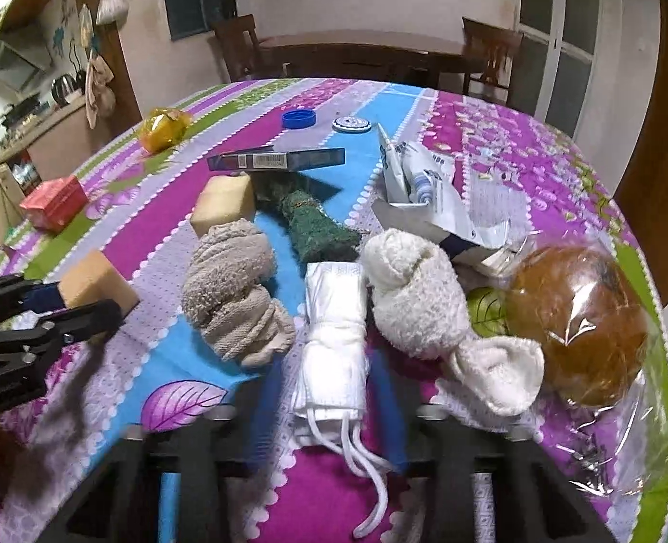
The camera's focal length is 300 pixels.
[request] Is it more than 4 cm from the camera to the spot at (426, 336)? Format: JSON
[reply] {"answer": true}
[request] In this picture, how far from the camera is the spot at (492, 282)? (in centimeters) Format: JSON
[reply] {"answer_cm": 15.3}
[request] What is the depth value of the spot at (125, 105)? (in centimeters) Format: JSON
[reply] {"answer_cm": 106.1}
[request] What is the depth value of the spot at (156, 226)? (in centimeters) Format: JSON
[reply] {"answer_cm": 20.4}
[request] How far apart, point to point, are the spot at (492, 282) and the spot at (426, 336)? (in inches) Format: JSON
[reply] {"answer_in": 2.9}
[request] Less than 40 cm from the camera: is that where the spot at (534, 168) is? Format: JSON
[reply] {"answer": true}
